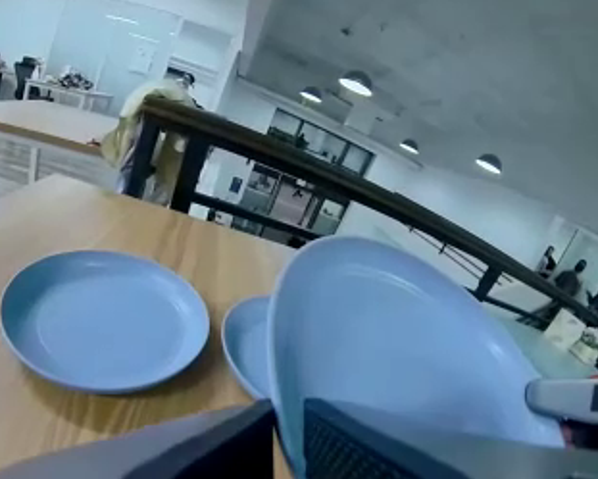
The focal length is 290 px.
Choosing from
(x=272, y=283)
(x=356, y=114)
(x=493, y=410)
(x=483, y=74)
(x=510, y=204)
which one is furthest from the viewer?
(x=356, y=114)

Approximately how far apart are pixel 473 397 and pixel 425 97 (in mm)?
6389

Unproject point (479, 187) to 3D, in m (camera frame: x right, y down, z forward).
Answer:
(3.961, -1.170, 5.807)

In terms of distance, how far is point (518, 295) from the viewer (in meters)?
3.941

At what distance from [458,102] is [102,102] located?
621.0cm

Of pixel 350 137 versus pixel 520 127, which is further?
pixel 350 137

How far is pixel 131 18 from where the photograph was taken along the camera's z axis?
3.568 m

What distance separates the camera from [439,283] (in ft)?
0.766

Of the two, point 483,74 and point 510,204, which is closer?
point 483,74

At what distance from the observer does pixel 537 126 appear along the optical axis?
4138 millimetres

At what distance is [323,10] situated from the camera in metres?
3.839

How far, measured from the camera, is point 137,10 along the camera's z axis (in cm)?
353.8

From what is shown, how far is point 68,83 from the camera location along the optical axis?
9.804ft

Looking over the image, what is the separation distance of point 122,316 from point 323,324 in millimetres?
293

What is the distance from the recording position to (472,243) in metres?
1.109

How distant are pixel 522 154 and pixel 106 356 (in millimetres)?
6778

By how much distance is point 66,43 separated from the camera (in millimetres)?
3326

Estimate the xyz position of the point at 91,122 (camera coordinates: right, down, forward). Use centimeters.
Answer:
(-108.5, -63.9, 127.1)

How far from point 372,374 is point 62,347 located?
31.1 cm

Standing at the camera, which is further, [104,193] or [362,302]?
[104,193]

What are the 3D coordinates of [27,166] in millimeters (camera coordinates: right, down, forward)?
(-2606, -755, 2122)

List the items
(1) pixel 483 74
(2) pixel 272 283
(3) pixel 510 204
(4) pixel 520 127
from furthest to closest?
1. (3) pixel 510 204
2. (4) pixel 520 127
3. (1) pixel 483 74
4. (2) pixel 272 283
